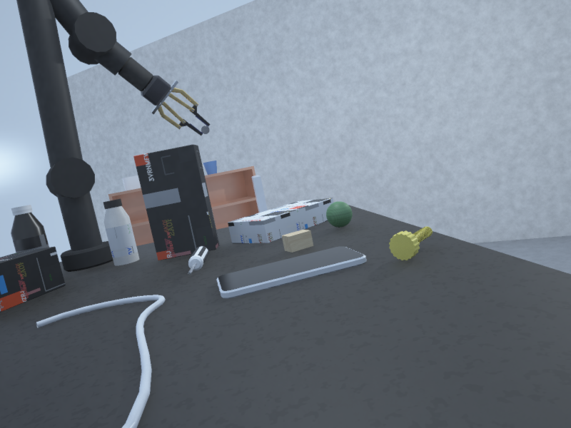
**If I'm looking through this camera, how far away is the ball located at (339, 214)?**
approximately 67.7 cm

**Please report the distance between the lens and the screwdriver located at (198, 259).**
approximately 57.7 cm

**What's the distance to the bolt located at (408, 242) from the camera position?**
approximately 43.0 cm

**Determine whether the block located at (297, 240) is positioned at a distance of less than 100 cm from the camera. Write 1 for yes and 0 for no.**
1

